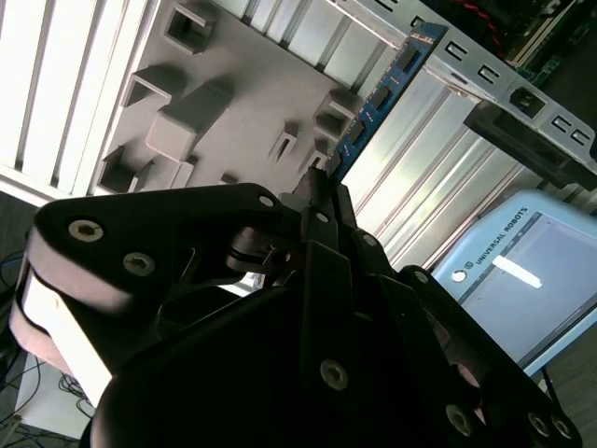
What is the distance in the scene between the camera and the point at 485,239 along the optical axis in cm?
39.9

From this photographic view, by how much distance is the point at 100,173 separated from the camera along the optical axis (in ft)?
1.203

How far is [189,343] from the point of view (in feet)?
0.211

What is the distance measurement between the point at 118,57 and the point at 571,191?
1.615 feet

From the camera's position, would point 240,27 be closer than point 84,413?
Yes

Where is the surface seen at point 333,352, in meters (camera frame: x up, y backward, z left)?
(-0.024, -0.069, -0.007)

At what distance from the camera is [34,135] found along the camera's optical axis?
0.391m

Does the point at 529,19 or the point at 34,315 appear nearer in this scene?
the point at 34,315

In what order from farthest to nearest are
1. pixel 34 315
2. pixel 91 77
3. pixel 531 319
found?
pixel 531 319 > pixel 91 77 > pixel 34 315

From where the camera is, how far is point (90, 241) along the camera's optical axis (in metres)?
0.072

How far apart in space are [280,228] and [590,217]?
1.396 feet

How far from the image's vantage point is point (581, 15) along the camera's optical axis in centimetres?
30.8

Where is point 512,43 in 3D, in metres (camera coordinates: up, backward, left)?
(0.128, -0.262, -0.154)

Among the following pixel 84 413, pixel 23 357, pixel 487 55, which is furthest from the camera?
pixel 84 413

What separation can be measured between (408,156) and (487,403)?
330 millimetres

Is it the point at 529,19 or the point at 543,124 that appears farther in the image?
the point at 529,19

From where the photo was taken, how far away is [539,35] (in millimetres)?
314

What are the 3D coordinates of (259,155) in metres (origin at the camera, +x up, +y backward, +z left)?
(0.070, -0.391, 0.040)

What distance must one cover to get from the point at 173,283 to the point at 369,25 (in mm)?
302

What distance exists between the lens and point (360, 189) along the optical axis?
1.356ft

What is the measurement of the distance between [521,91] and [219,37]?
25.6 cm

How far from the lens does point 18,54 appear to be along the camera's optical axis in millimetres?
349

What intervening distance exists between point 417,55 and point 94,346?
5.41 inches
